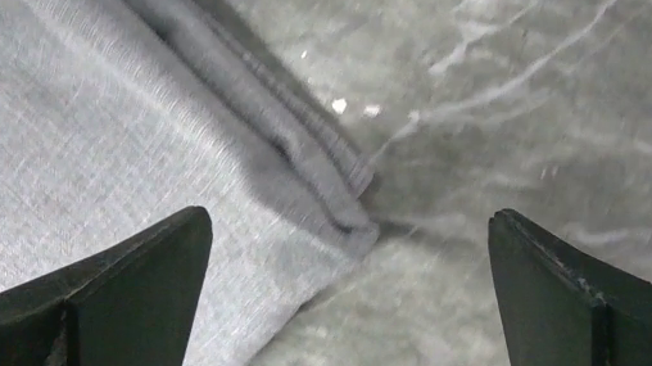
[request] Distance from the end of the fingers to the cloth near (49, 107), please. (in centimetres) Return JSON.
[reply] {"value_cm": 13.9}
